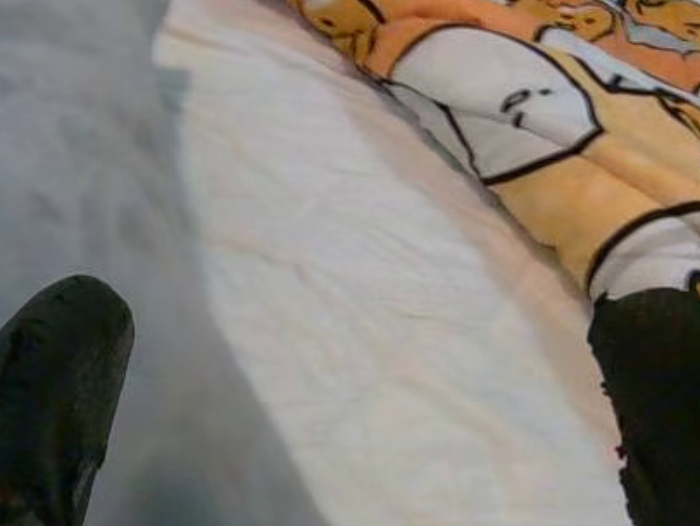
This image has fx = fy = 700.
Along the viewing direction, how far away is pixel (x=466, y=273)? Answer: Approximately 378 millimetres
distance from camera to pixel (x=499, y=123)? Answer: Approximately 403 millimetres
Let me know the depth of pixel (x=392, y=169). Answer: Approximately 437 millimetres
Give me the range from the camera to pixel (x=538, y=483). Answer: Approximately 295 millimetres
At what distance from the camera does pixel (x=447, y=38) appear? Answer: Approximately 452 millimetres
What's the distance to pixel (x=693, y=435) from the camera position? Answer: Approximately 80 millimetres
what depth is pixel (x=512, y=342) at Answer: Approximately 348 millimetres
